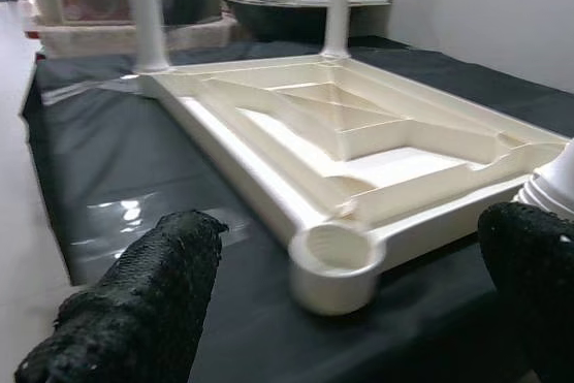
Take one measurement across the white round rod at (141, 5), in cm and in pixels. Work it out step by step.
True size ~ 3.9 cm
Opposite edges: (131, 6), (160, 4)
Size in pixels = sqrt((160 - 131)**2 + (6 - 4)**2) = 29 px
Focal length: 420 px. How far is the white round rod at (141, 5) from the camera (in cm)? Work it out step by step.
Depth = focal length * true size / size in pixels = 420 * 3.9 / 29 = 56.5 cm
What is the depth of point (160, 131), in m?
0.533
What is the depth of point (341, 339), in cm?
26.0
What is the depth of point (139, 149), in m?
0.486
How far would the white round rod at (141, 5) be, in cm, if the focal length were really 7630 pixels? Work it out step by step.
Depth = focal length * true size / size in pixels = 7630 * 3.9 / 29 = 1026.1 cm
